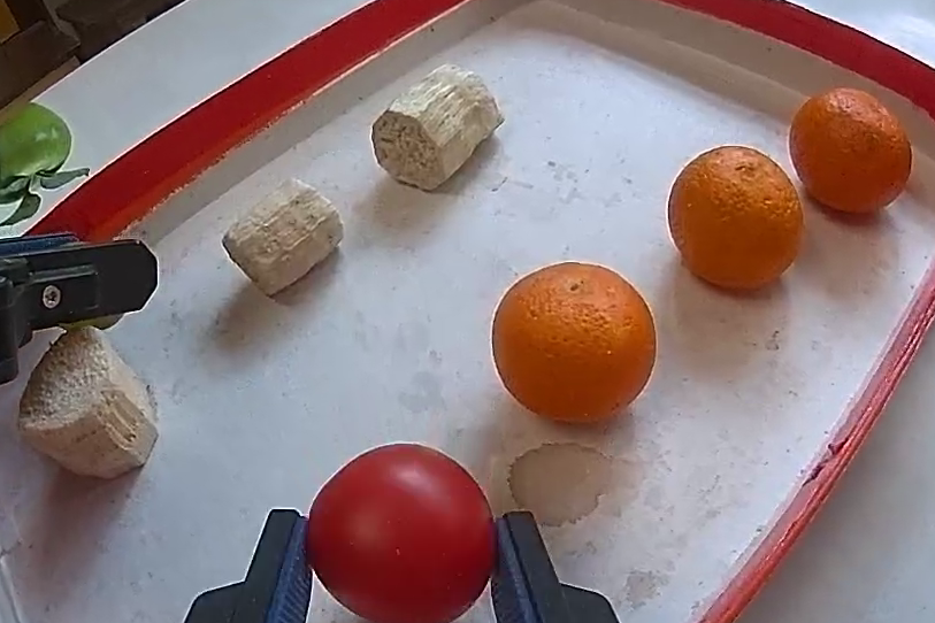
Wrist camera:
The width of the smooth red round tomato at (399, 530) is 3.0 cm.
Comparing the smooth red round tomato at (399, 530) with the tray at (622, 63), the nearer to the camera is the smooth red round tomato.
